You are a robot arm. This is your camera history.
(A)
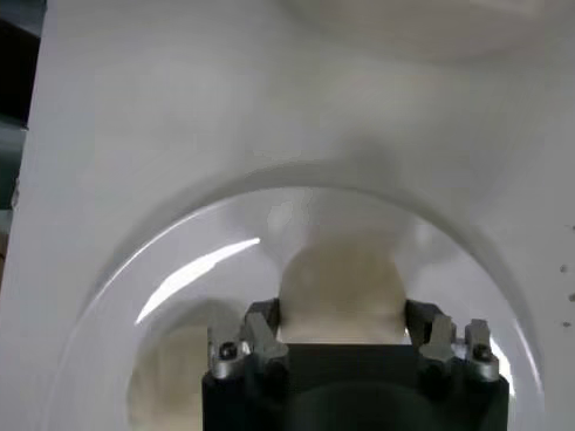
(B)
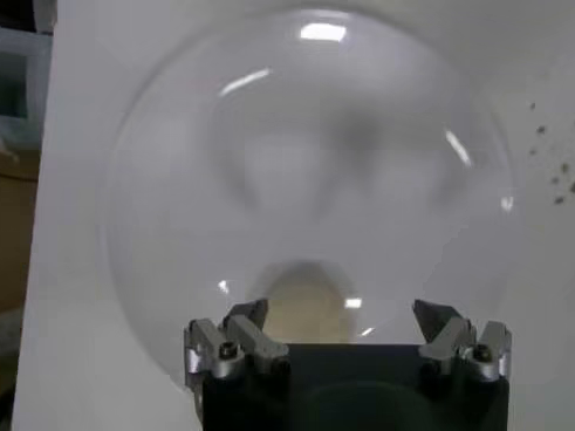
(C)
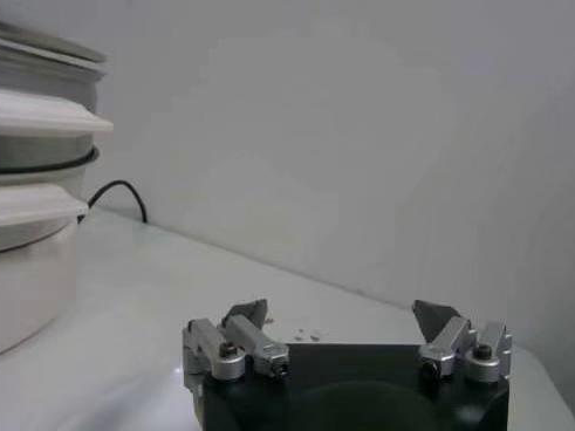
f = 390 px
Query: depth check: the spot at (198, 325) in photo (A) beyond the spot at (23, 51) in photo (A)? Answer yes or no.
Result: no
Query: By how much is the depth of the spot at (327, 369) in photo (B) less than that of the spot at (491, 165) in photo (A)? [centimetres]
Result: 12.0 cm
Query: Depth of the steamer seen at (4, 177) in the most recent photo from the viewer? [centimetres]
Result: 25.7 cm
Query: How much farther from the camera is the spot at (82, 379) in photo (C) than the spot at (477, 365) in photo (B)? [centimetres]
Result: 16.5 cm
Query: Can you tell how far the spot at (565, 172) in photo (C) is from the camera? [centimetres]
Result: 43.2 cm
